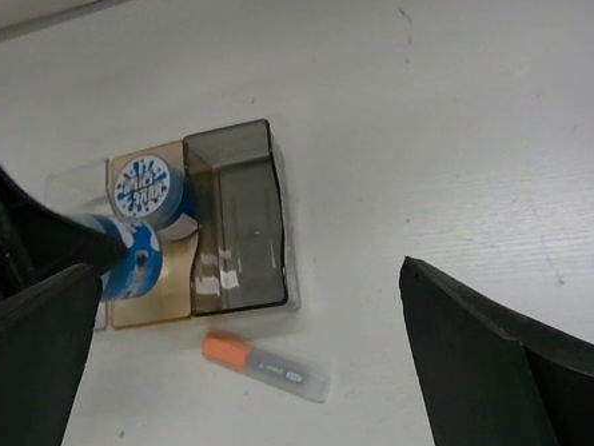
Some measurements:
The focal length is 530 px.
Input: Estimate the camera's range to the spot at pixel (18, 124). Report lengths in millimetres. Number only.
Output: 625
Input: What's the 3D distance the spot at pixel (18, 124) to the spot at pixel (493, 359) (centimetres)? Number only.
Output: 66.9
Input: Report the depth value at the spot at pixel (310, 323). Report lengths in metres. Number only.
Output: 0.459
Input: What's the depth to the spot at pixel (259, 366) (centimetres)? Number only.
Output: 44.8
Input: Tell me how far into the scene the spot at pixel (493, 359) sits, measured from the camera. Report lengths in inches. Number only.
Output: 3.7
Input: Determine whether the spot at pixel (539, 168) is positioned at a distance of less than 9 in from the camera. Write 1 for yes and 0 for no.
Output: 0
